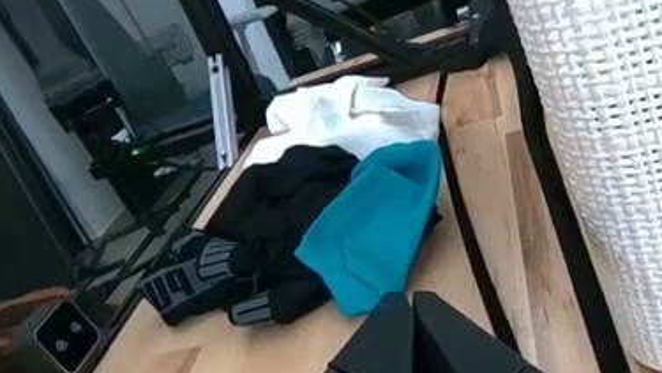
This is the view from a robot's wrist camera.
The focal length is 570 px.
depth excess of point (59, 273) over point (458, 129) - 74.3in
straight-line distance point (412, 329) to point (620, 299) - 6.8in
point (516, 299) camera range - 12.5in
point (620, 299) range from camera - 8.7in
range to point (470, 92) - 24.1in
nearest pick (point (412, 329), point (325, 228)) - Point (412, 329)
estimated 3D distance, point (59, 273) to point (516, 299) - 97.0in
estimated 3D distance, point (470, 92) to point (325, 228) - 11.9in
